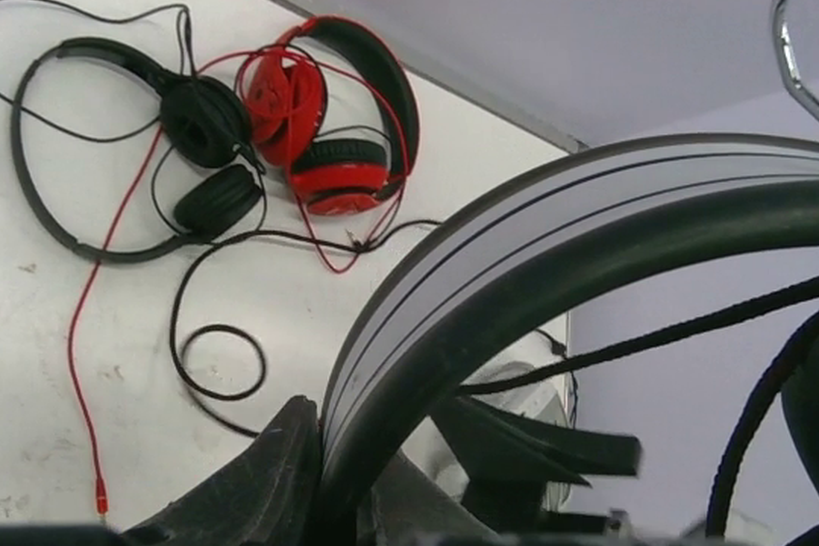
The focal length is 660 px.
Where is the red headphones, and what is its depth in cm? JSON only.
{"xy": [343, 176], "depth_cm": 54.1}
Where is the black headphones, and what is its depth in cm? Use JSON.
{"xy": [200, 108], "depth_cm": 47.7}
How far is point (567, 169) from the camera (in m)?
0.10
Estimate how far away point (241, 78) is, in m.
0.55
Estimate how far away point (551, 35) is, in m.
0.68
